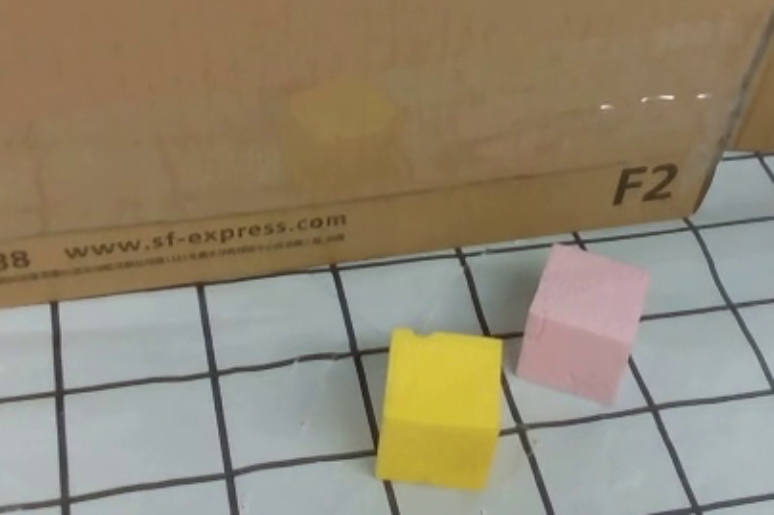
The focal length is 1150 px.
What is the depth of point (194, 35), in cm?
33.9
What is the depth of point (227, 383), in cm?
40.5
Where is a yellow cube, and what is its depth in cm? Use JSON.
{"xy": [445, 378], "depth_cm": 37.3}
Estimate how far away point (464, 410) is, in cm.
36.6
